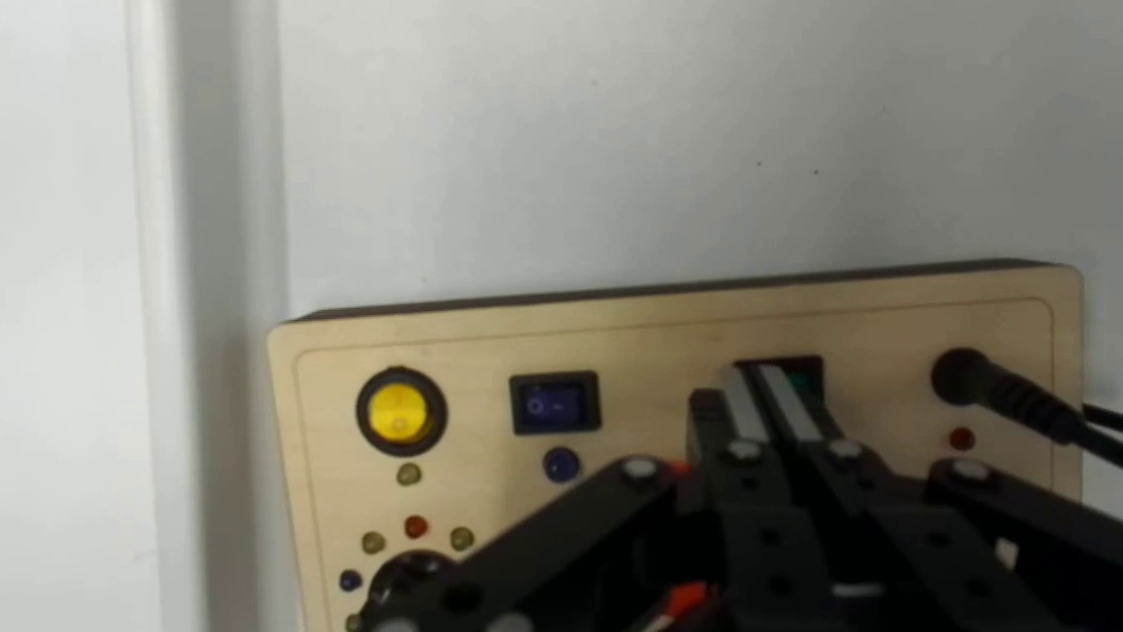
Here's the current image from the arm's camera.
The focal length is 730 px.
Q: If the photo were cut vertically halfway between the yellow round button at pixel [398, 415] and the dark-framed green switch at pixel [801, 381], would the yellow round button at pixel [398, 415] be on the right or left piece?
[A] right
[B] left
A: B
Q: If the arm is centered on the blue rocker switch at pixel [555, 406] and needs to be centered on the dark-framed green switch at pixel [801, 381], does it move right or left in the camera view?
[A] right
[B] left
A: A
